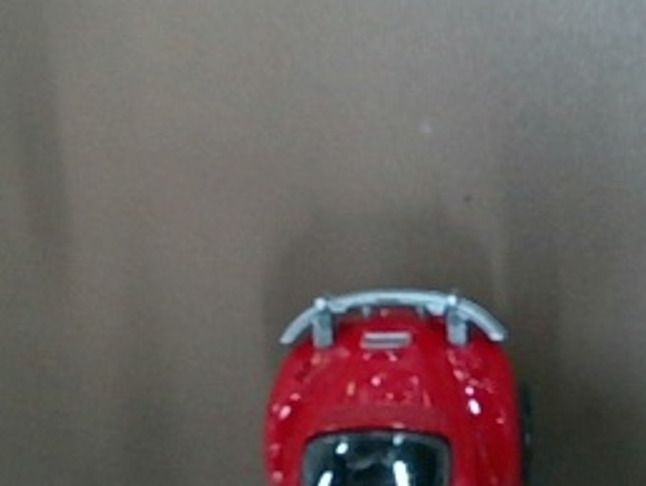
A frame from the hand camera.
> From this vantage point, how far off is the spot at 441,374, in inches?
Estimated at 6 inches.
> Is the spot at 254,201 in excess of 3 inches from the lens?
yes
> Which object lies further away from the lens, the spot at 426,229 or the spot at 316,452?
The spot at 426,229, by depth.
